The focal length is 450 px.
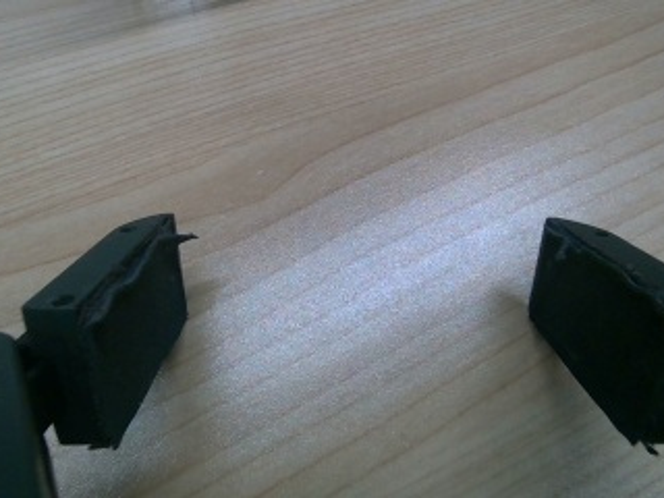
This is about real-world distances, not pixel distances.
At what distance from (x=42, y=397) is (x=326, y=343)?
0.06m

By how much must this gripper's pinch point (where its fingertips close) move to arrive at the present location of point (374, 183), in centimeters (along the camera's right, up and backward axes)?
(0.2, 2.5, -0.6)

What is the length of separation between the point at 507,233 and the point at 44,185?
0.393 ft

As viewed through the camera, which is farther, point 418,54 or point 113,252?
point 418,54

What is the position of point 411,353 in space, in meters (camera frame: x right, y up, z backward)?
(0.018, -0.023, -0.101)

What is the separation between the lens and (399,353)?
101mm

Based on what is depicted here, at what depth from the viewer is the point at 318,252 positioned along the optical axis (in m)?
0.11

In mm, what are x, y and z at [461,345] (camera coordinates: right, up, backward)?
(29, -22, -102)

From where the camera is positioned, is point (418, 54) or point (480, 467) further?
point (418, 54)

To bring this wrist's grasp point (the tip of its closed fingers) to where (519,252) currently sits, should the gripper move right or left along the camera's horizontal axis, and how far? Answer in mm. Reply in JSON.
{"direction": "right", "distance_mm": 38}

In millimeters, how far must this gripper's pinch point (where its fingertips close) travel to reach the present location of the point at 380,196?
22

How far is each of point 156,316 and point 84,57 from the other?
100 mm

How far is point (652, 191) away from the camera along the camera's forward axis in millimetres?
120

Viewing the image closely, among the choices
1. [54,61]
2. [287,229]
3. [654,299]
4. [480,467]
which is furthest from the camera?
[54,61]

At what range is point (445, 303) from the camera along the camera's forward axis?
106mm

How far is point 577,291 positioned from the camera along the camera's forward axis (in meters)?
0.08

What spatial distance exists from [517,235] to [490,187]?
0.01m

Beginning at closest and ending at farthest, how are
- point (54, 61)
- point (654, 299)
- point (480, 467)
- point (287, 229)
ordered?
point (654, 299)
point (480, 467)
point (287, 229)
point (54, 61)

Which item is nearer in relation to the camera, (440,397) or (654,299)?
(654,299)

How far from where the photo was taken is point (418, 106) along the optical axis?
130 millimetres

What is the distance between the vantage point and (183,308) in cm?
10.2

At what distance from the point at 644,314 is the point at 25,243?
0.421 feet

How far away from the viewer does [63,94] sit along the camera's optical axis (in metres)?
0.13

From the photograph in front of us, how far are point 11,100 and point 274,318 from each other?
0.10 meters

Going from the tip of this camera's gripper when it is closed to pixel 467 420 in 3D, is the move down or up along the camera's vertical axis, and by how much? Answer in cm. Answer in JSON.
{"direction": "down", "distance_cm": 2.9}

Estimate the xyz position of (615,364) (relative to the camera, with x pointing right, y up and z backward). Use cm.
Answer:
(4.5, -1.8, -7.1)

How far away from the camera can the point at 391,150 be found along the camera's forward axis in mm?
124
